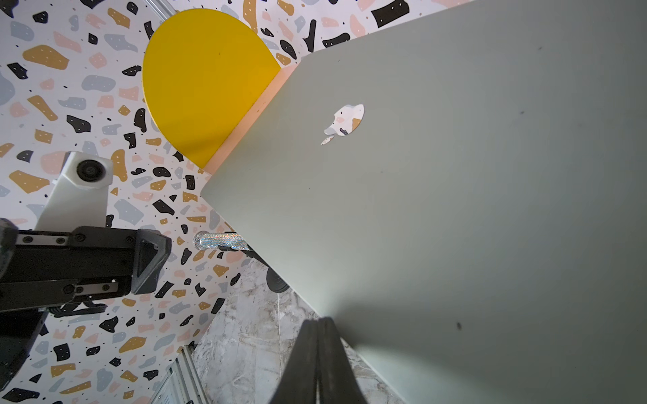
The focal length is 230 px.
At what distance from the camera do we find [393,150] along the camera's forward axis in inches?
5.06

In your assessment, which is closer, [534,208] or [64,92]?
[534,208]

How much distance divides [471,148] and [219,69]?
33.1 centimetres

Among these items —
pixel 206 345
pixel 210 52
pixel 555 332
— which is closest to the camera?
pixel 555 332

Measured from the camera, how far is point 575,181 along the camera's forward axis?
0.255 feet

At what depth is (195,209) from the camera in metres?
0.73

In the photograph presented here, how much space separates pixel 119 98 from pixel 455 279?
0.77 m

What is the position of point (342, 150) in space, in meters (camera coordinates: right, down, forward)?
(0.016, -0.031, 0.154)

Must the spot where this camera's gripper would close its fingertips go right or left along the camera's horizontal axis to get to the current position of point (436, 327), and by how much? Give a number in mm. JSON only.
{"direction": "right", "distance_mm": 41}

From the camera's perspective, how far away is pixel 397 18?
32.2 cm

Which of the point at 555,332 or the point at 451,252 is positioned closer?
the point at 555,332

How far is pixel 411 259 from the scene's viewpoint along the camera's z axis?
0.313ft

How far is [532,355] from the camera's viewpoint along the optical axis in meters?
0.07

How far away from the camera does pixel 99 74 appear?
53.3 centimetres

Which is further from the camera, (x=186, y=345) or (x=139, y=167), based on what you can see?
(x=186, y=345)

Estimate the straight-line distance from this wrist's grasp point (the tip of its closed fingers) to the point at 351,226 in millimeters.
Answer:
48

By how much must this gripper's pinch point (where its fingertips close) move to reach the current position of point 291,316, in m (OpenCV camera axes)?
(-0.074, 0.237, 0.508)

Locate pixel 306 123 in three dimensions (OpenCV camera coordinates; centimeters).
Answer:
(-1.2, -6.4, 20.2)

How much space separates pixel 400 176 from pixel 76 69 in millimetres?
753

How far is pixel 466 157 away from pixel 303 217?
0.301 ft

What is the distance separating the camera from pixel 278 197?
169 mm

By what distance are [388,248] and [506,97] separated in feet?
0.28

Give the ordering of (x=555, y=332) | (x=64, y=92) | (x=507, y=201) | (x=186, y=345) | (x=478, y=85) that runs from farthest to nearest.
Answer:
(x=186, y=345)
(x=64, y=92)
(x=478, y=85)
(x=507, y=201)
(x=555, y=332)

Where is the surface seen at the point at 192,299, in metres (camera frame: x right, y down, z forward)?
(-0.428, 0.311, 0.764)

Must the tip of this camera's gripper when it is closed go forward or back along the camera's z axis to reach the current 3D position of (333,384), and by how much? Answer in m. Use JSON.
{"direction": "back", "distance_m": 0.033}

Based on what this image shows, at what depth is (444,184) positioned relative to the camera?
103mm

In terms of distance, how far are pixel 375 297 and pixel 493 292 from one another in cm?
4.1
